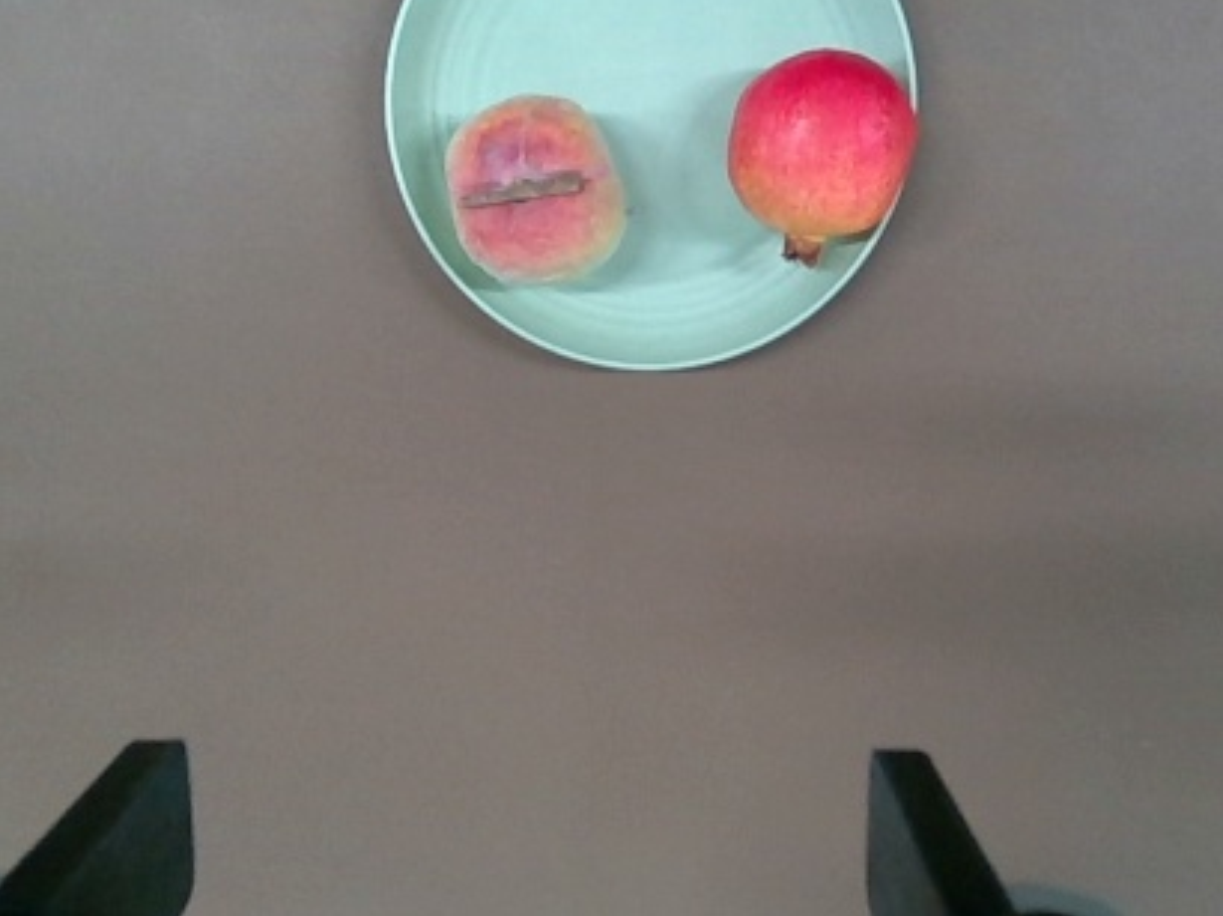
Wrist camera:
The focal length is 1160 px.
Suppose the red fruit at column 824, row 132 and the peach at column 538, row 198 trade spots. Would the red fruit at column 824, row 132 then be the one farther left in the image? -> Yes
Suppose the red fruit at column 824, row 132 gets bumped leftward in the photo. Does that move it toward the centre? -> Yes
